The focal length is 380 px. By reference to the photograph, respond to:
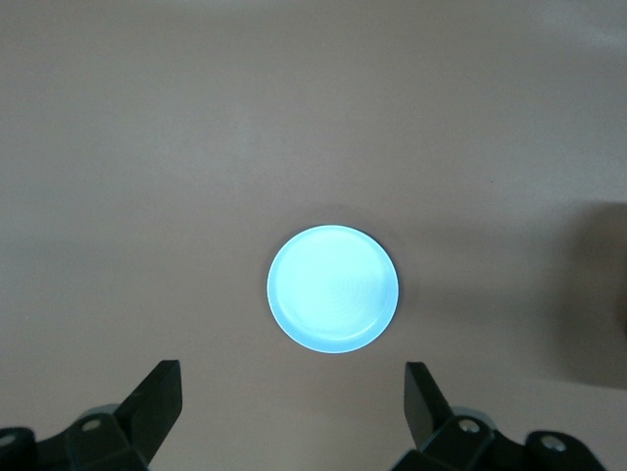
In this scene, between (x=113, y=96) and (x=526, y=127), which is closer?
(x=526, y=127)

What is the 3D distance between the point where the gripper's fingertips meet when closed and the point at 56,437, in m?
0.09

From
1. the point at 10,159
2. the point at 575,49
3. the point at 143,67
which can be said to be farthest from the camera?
the point at 10,159

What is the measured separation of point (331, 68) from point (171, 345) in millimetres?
477

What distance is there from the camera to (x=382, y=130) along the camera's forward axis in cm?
52.2

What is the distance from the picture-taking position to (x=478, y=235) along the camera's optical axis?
52.4 centimetres

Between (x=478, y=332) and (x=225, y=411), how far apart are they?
1.325 feet

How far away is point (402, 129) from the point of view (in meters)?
0.52

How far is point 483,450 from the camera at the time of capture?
95mm

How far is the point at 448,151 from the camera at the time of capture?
51.6 cm

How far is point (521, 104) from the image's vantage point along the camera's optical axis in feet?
1.63

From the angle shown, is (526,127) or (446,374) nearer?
(526,127)

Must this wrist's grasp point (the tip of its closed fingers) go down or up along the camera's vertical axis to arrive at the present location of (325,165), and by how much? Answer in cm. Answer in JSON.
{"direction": "up", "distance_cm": 16.7}

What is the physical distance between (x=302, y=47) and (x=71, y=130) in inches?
14.53

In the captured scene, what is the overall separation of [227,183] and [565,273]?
1.609 feet

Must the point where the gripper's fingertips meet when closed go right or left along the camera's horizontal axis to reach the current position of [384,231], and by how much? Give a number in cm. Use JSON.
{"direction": "right", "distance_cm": 10.6}

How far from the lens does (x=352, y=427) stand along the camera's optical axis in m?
0.58

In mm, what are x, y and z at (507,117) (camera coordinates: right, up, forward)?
(255, 163, 502)

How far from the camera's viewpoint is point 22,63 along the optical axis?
1.853ft

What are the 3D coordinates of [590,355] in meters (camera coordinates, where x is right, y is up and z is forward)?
(0.383, -0.162, 0.527)

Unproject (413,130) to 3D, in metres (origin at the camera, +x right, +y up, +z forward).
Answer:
(0.133, 0.150, 0.517)

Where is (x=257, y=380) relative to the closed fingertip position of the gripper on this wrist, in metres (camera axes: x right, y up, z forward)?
(-0.082, -0.154, 0.420)

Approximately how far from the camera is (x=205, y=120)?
54.6cm

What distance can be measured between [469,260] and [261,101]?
36.8cm

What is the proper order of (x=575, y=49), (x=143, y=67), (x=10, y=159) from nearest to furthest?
1. (x=575, y=49)
2. (x=143, y=67)
3. (x=10, y=159)

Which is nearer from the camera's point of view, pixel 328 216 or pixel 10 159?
pixel 328 216

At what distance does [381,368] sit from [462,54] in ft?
1.48
